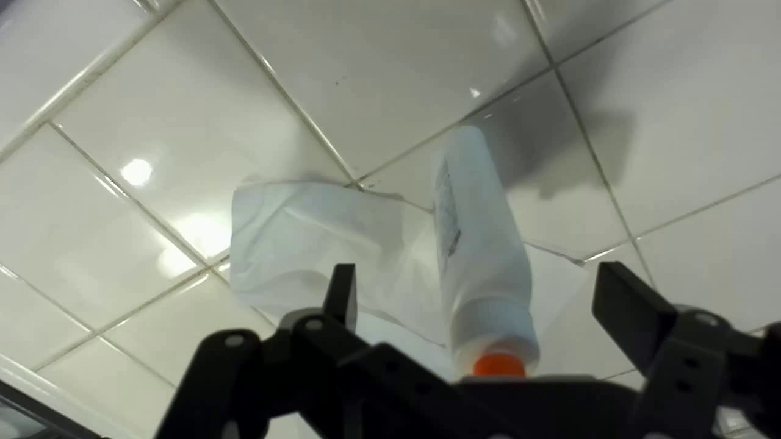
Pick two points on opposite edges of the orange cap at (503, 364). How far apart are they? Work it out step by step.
Physical size ≈ 1.4 cm
Edge pixels: (474, 363), (523, 365)
Size in the image = √((523 - 474)² + (365 - 363)²) = 49 px
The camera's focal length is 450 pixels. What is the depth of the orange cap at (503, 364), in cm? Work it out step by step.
Depth = focal length · physical size / size in the image = 450 · 1.4 / 49 = 12.9 cm
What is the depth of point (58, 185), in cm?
25.4
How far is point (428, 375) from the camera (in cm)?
9.0
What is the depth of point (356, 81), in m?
0.21
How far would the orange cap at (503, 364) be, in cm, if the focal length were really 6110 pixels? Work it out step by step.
Depth = focal length · physical size / size in the image = 6110 · 1.4 / 49 = 174.6 cm
